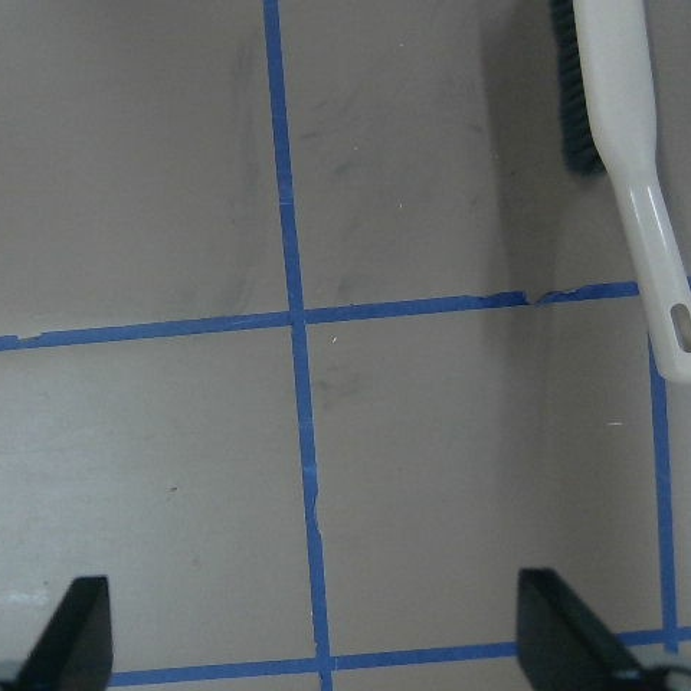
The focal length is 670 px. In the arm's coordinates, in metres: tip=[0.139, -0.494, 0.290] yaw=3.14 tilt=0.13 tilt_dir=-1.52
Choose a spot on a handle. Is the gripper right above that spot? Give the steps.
Handle: pixel (678, 344)
Going straight down, the gripper lands at: (286, 444)
Gap right in the picture ≈ 0.211 m
Gap up in the picture ≈ 0.060 m
Picture right, in the arm's axes = (cos(yaw), sin(yaw)) = (cos(3.14), sin(3.14)) = (-1.000, 0.002)
Picture up, in the arm's axes = (-sin(yaw), cos(yaw)) = (-0.002, -1.000)
Move = gap right × picture right + gap up × picture up = 0.211 × (-1.000, 0.002) + 0.060 × (-0.002, -1.000) = (-0.211, -0.060) m
Target = tip + move = (0.139, -0.494) + (-0.211, -0.060) = (-0.072, -0.554) m
Length of the move = √((-0.211)² + (-0.060)²) = 0.219 m
Lined up (within 0.02 m)? 0.219 ≥ 0.02, so no
